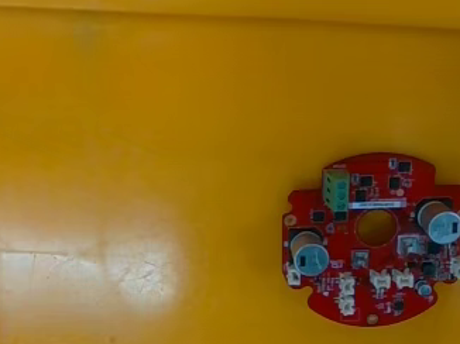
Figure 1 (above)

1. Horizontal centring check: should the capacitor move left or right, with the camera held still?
left
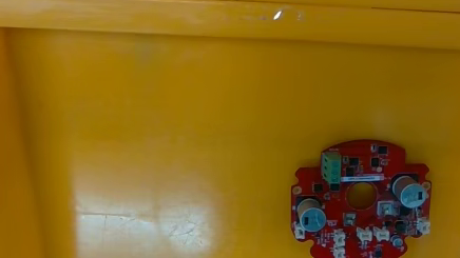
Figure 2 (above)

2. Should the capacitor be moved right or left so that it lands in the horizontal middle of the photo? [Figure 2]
left
